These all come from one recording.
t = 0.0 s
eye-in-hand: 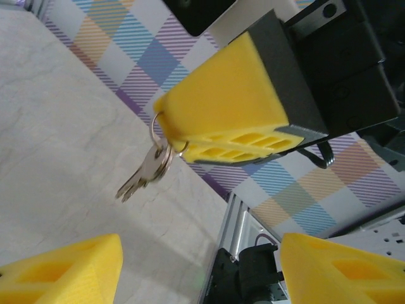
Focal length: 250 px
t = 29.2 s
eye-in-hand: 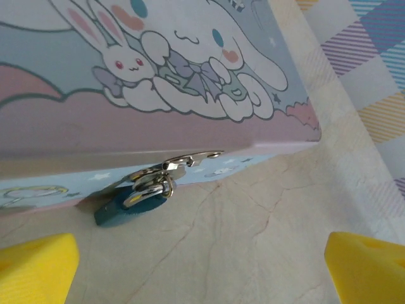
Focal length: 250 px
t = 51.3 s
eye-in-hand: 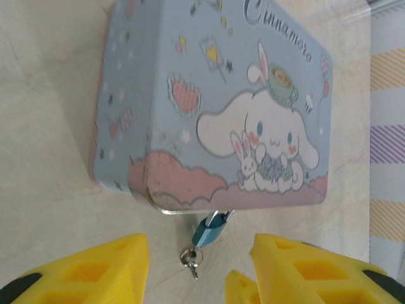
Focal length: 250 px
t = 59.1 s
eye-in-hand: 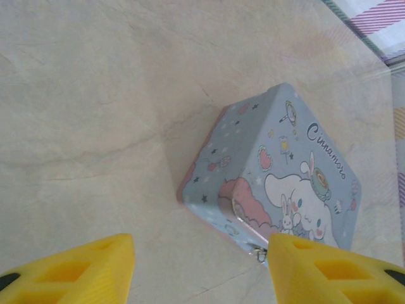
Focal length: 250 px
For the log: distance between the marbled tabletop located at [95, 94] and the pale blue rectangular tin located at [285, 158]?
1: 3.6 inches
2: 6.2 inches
2
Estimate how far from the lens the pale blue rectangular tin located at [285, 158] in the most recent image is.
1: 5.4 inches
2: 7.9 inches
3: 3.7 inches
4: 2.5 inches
2
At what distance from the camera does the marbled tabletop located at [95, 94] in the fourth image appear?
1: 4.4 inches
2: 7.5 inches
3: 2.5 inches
2
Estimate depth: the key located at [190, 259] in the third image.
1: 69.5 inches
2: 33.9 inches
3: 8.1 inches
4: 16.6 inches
3
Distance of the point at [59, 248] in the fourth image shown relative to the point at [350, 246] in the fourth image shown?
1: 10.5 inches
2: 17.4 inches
1
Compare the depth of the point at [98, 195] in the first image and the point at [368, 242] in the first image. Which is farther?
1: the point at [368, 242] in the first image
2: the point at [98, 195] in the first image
2
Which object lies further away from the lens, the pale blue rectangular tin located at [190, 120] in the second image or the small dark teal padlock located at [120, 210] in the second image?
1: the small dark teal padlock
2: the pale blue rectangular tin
1
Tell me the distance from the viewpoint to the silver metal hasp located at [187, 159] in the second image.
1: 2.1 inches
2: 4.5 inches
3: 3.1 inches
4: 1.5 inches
3
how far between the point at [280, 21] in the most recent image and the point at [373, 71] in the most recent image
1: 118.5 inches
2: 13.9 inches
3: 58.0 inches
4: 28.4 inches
2
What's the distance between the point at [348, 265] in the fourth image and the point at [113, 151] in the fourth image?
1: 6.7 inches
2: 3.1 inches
1
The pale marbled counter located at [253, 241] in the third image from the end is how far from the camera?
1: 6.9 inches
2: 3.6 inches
1
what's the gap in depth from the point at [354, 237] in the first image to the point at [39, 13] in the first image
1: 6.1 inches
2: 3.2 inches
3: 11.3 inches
3
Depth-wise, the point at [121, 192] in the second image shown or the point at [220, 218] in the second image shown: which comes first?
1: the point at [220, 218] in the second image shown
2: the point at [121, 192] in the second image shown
2
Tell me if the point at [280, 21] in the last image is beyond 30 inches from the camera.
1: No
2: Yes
1
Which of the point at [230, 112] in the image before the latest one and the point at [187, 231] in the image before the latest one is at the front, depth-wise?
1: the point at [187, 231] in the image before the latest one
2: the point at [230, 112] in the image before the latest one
2
